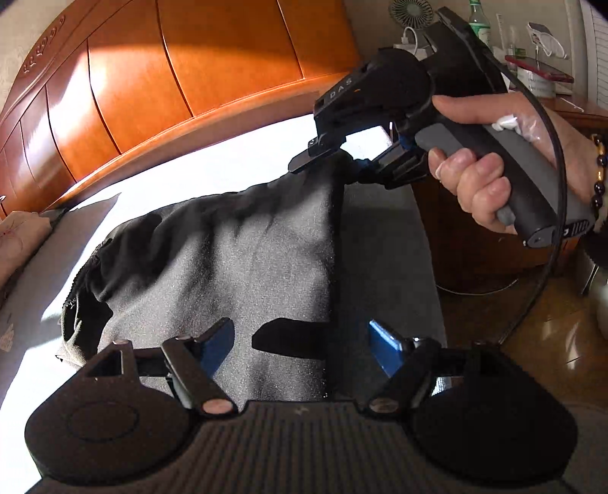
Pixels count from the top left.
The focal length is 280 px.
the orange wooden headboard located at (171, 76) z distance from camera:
49.1 cm
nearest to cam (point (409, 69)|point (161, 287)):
point (409, 69)
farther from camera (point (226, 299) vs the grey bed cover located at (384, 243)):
the grey bed cover located at (384, 243)
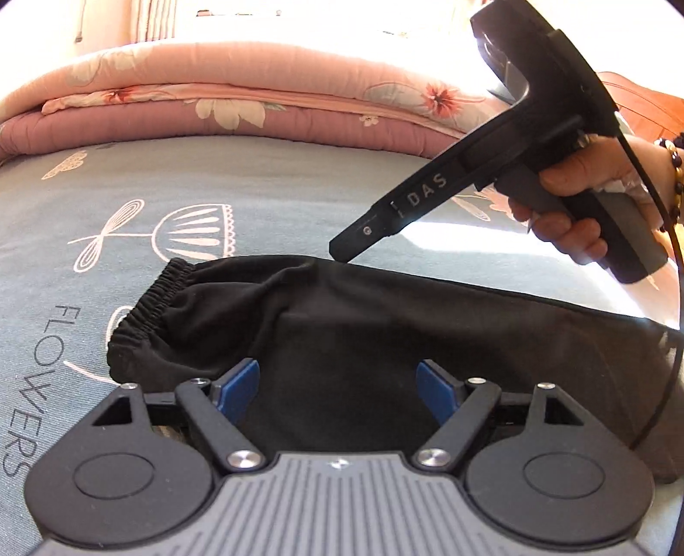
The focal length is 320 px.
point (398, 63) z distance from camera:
49.0 cm
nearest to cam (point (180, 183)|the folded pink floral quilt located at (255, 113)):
point (180, 183)
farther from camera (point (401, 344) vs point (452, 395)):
point (401, 344)
